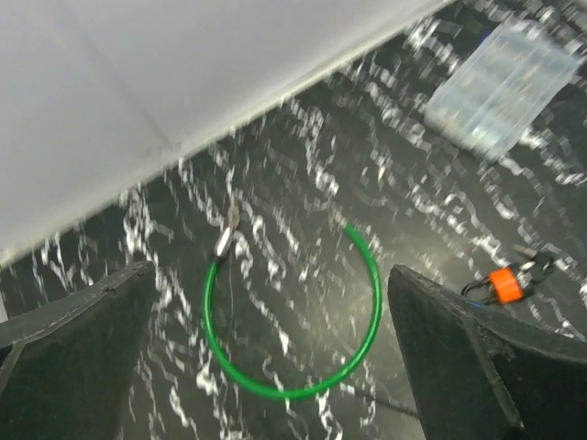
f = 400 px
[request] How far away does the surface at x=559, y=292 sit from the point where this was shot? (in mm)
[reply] 544mm from the camera.
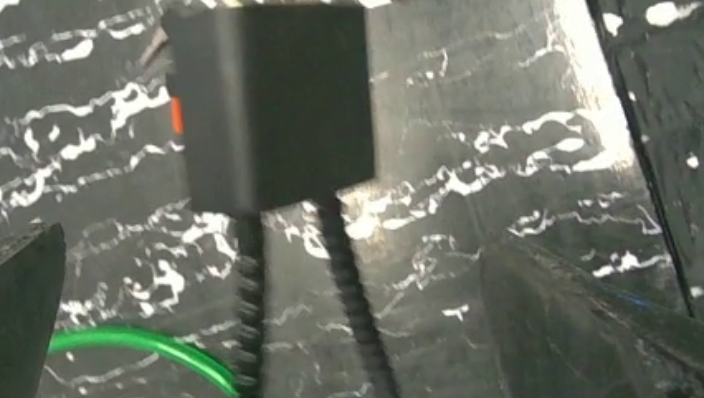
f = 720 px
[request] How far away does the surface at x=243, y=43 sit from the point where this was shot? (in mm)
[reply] 96mm from the camera.
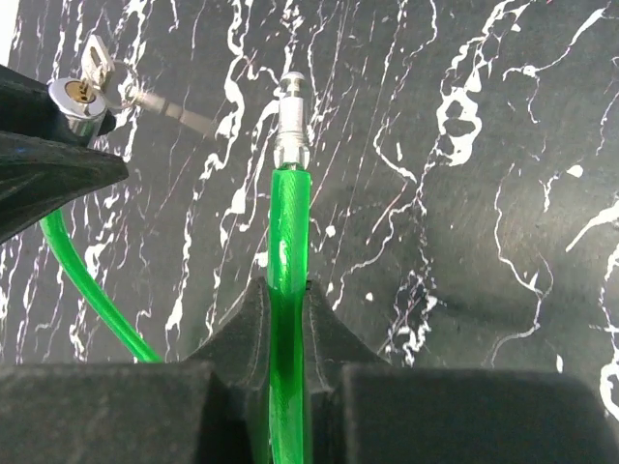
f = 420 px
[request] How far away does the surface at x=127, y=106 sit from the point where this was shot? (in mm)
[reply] 375mm from the camera.
